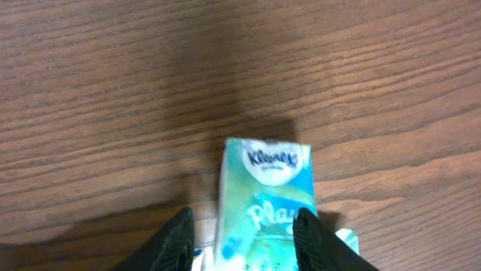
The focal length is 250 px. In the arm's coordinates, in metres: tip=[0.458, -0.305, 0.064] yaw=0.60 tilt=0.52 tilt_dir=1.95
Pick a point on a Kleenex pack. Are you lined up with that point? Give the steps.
Kleenex pack: pixel (266, 172)
Spot straight below the gripper: (233, 206)
Gap right in the image ≈ 0.017 m
Gap up in the image ≈ 0.016 m
Image right, in the arm's axes = (cos(yaw), sin(yaw)) = (cos(0.60), sin(0.60)) = (0.825, 0.565)
Image up, in the arm's axes = (-sin(yaw), cos(yaw)) = (-0.565, 0.825)
Move = gap right × image right + gap up × image up = 0.017 × (0.825, 0.565) + 0.016 × (-0.565, 0.825) = (0.005, 0.023) m
New position = tip + move = (0.458, -0.305) + (0.005, 0.023) = (0.463, -0.282) m
Distance to move = √(0.005² + 0.023²) = 0.024 m
Lined up (within 0.02 m)? 0.024 ≥ 0.02, so no
